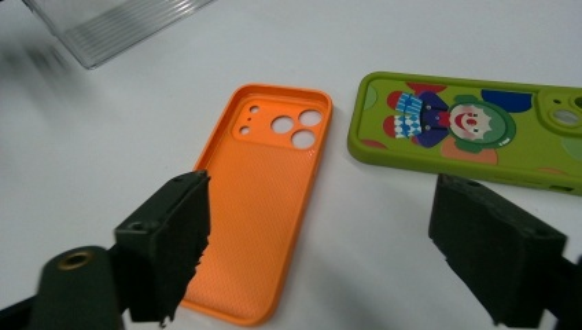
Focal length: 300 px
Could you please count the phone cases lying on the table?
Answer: Two
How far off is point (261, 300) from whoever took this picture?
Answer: about 15.2 cm
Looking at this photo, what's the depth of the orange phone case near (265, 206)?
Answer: about 18.1 cm
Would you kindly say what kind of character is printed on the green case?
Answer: A clown
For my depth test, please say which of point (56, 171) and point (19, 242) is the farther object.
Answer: point (56, 171)
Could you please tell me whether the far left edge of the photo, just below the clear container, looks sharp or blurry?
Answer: Blurry
